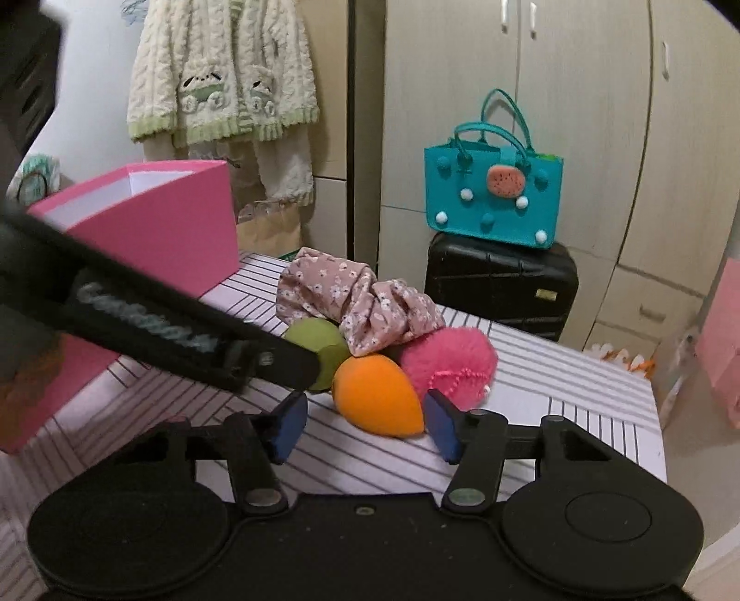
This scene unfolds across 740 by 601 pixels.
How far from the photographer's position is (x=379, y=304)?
173 mm

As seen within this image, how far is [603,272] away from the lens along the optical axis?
759 millimetres

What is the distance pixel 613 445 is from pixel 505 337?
11.8cm

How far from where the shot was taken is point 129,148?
1.025 metres

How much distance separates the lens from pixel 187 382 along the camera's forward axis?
0.657 ft

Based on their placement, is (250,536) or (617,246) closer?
(250,536)

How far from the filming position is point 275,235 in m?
1.042

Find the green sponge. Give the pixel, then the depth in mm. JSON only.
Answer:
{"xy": [323, 342], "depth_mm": 186}

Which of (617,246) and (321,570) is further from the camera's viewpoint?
(617,246)

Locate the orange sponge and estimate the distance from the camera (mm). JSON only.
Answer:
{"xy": [375, 392], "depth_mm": 162}

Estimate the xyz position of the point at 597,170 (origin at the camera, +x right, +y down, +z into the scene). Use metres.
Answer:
(0.565, -0.360, 0.637)

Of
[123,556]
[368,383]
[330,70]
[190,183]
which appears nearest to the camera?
[123,556]

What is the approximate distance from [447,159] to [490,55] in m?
0.333

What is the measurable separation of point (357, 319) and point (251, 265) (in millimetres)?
200

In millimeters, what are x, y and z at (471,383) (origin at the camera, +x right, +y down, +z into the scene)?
(56, 33, 171)

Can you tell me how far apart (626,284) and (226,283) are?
3.122 feet

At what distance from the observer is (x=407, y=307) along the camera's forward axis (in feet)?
0.569

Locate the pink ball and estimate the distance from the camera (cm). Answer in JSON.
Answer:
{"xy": [449, 361], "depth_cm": 17.5}

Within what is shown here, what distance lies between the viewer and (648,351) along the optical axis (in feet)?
2.574

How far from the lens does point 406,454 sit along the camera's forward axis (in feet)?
0.547
